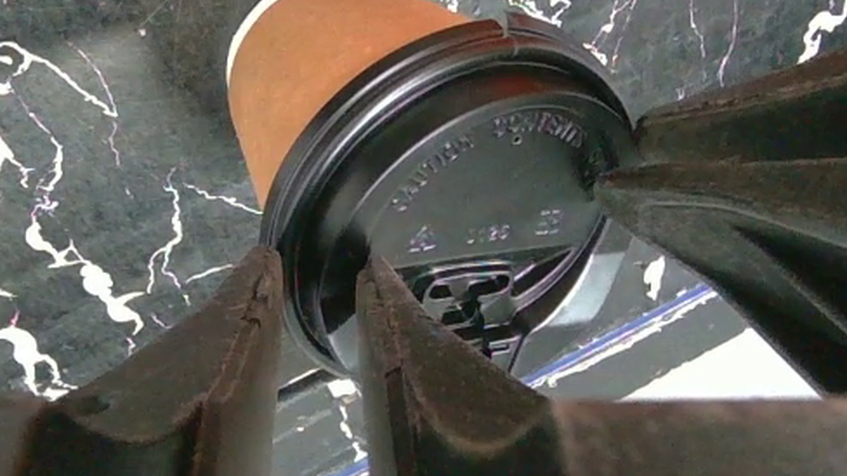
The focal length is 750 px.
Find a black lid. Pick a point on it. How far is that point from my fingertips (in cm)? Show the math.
Where the fingertips would meet: pixel (316, 258), depth ≈ 14.9 cm
Black lid: pixel (446, 162), depth ≈ 13.9 cm
Ahead = object depth - fingertip depth = 13.9 - 14.9 = -1.0 cm
Right of the fingertips ≈ 2.4 cm
Down from the fingertips ≈ -1.9 cm
Distance = √(ahead² + right² + down²) = √((-1.0)² + 2.4² + (-1.9)²) = 3.2 cm
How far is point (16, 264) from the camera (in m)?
0.234
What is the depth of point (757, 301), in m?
0.134
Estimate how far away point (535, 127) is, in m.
0.143
